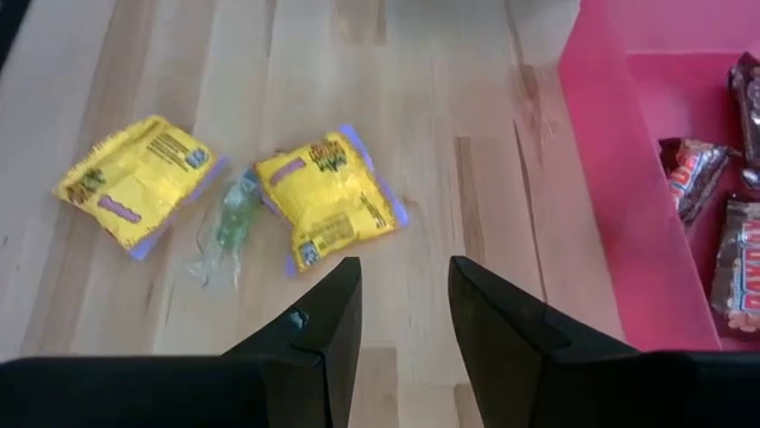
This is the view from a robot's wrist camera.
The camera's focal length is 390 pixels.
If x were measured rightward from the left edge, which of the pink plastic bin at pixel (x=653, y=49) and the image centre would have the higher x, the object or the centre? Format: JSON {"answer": "the object"}
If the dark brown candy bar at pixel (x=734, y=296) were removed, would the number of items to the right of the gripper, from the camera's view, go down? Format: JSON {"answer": "yes"}
